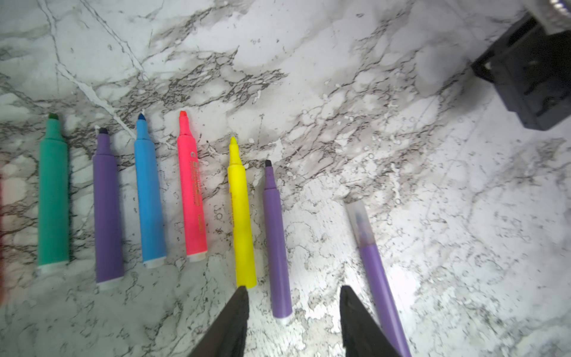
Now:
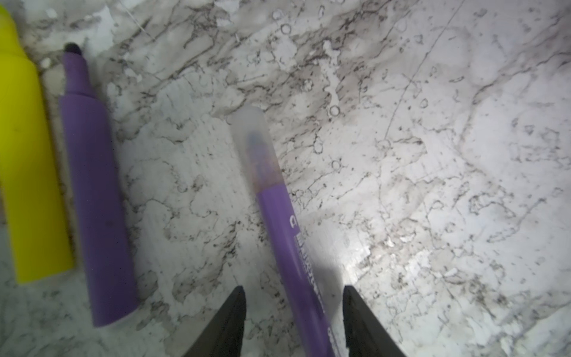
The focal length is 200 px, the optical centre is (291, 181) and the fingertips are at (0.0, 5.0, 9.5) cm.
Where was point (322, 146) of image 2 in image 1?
[392, 220]
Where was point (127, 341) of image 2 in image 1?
[280, 333]
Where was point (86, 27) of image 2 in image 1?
[268, 148]
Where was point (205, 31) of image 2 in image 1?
[329, 154]
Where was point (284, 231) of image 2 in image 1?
[378, 271]
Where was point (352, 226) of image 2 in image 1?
[410, 269]
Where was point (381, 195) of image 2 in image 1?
[425, 251]
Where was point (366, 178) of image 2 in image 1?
[416, 241]
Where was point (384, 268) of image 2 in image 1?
[429, 296]
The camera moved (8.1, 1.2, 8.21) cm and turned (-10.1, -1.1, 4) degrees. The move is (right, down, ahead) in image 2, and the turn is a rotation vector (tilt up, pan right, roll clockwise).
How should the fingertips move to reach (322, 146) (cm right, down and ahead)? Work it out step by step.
Same point in image 1: (392, 220)
Lens distortion: small
Corrected for the turn = (392, 220) rotated by (10.1, 1.1, -4) degrees = (397, 177)
Parallax in x = 397 - 322 = 75 px
Pixels from centre = 397 - 291 = 106 px
Depth = (focal length * move right - pixels from centre * move ahead) / parallax = (200 * 8.1 - 106 * 8.21) / 75 = (1620 - 870.26) / 75 = 749.74 / 75 = 10.0 cm
Right of the camera = (x - centre x) * depth / focal length = (322 - 291) * 10.0 / 200 = 1.6 cm
Down from the camera = (y - centre y) * depth / focal length = (146 - 181) * 10.0 / 200 = -1.8 cm
Offset = (right, down, depth) - fingertips = (1.6, -1.8, 10.0) - (0.0, 5.0, 9.5) = (1.6, -6.8, 0.5) cm
Between the fingers? no
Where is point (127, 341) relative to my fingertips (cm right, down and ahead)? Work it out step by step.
Same point in image 1: (280, 333)
Lens distortion: small
Corrected for the turn = (280, 333) rotated by (10.1, 1.1, -4) degrees = (293, 284)
Parallax in x = 293 - 127 = 166 px
Pixels from centre = 293 - 291 = 2 px
Depth = (focal length * move right - pixels from centre * move ahead) / parallax = (200 * 8.1 - 2 * 8.21) / 166 = (1620 - 16.42) / 166 = 1603.58 / 166 = 9.7 cm
Right of the camera ~ -8.0 cm
Down from the camera ~ 7.3 cm
Offset = (right, down, depth) - fingertips = (-8.0, 7.3, 9.7) - (0.0, 5.0, 9.5) = (-8.0, 2.3, 0.2) cm
Between the fingers? no
